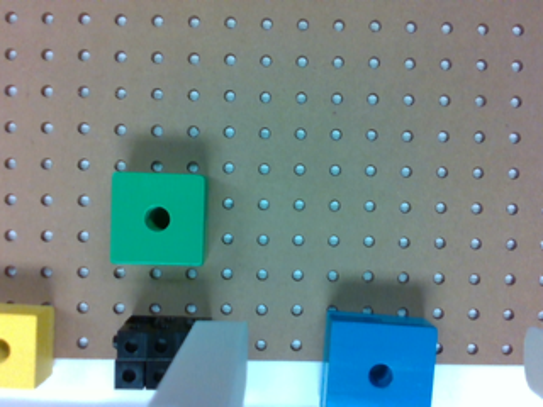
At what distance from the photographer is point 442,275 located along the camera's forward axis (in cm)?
37.8

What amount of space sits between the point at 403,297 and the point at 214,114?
0.188m

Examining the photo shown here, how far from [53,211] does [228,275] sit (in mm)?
132

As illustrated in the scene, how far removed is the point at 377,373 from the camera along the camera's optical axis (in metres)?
0.367

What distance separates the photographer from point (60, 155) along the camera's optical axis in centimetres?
37.0

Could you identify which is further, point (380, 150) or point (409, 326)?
point (380, 150)

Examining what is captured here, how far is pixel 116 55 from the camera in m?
0.368

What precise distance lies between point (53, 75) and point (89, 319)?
17.4 cm

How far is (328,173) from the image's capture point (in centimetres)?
37.2

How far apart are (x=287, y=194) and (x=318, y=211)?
2.5 cm

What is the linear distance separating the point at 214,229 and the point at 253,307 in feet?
0.206

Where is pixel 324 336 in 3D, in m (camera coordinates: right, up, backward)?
(0.037, -0.097, -0.375)

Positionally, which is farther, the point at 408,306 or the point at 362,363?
the point at 408,306

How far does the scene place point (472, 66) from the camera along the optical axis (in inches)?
14.64

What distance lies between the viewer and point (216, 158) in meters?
0.371

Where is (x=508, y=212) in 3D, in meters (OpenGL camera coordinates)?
(0.168, -0.008, -0.376)

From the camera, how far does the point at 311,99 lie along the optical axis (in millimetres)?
370

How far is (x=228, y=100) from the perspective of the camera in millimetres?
371

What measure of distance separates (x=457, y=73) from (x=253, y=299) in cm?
21.6

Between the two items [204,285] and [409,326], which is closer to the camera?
[409,326]

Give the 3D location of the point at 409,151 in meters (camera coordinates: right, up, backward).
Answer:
(0.098, 0.036, -0.373)
